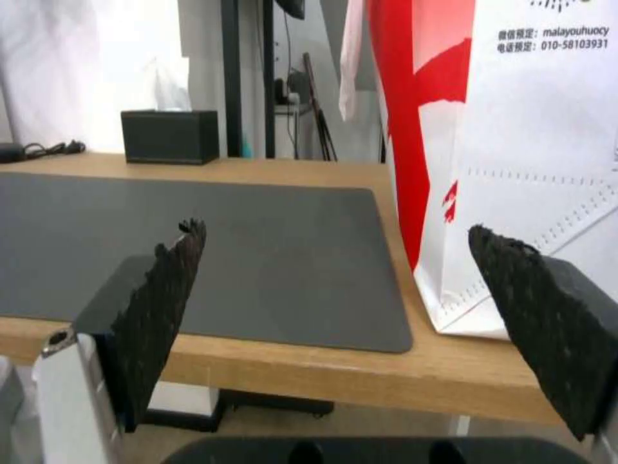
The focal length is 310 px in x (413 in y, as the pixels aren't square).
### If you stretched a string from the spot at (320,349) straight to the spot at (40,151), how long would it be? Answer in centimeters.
95.0 centimeters

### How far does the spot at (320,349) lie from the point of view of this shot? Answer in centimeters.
24.7 centimeters

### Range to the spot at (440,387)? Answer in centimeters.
22.1 centimeters

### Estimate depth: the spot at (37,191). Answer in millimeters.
564 millimeters

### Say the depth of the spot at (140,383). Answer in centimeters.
8.2 centimeters

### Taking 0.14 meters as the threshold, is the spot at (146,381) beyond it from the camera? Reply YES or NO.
NO

